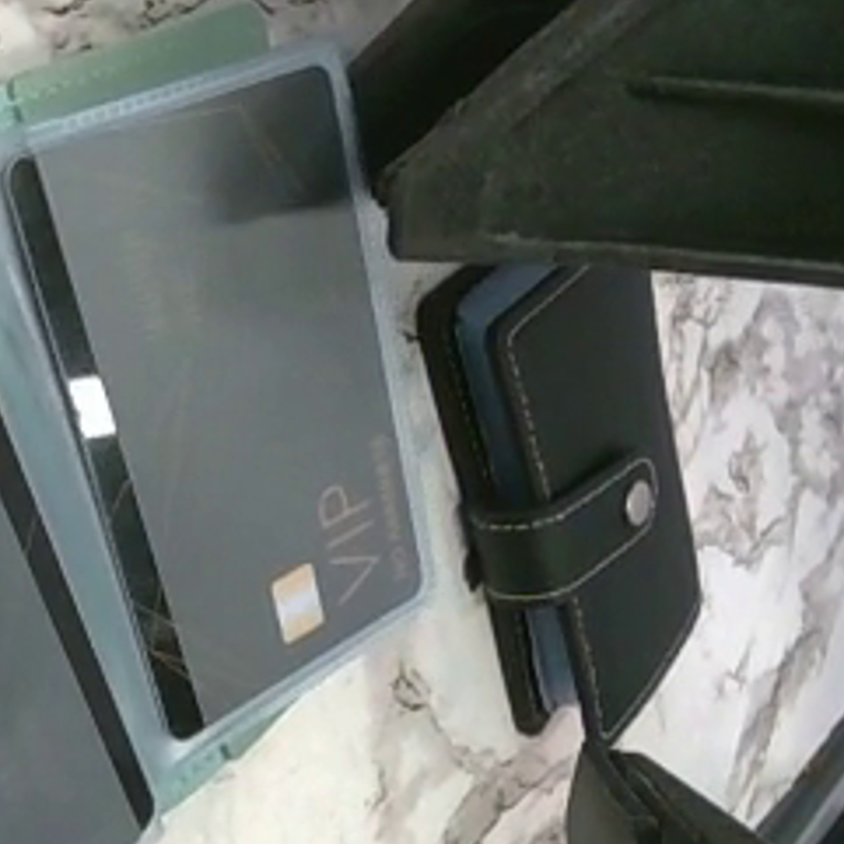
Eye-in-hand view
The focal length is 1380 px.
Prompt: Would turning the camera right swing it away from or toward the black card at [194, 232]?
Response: away from

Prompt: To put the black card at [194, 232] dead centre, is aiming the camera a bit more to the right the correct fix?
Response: no

